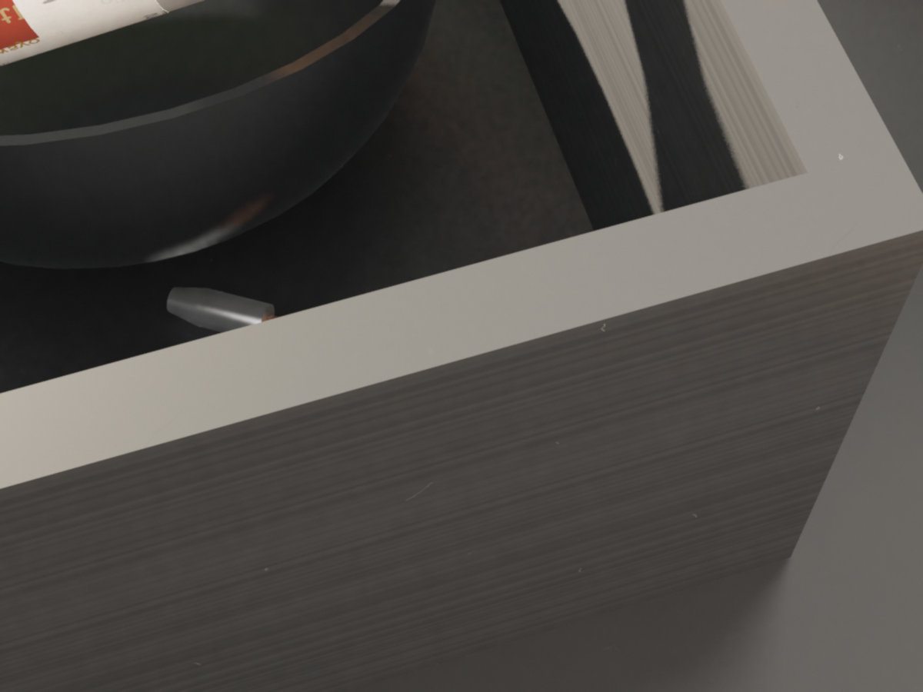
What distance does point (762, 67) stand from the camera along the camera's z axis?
0.661ft

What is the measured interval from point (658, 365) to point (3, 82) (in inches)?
8.04

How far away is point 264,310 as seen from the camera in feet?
1.024

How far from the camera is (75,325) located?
0.322 meters

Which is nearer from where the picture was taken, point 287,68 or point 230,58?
point 287,68

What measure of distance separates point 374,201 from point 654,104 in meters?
0.097

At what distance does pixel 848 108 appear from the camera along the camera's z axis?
0.648 feet

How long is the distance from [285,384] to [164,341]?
0.475 ft

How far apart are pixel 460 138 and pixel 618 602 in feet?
0.383

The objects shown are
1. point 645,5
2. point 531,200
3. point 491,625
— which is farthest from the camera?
point 531,200

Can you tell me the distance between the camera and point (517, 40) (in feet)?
1.160

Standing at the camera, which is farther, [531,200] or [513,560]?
[531,200]

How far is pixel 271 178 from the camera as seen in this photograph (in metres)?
0.266

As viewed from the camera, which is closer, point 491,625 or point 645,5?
point 645,5

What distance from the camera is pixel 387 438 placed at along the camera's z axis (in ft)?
0.638

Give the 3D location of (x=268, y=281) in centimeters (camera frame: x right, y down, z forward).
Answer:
(-4.3, -1.4, 32.5)

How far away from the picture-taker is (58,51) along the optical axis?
349 mm

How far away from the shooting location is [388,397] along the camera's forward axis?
18.5 cm

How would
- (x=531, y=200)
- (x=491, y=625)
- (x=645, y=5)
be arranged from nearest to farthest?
1. (x=645, y=5)
2. (x=491, y=625)
3. (x=531, y=200)

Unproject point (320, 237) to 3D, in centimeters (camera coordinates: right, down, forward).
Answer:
(-3.1, -2.4, 33.0)

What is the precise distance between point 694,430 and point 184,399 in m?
0.081

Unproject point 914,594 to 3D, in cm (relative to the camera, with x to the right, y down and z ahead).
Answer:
(8.8, 4.9, 28.9)
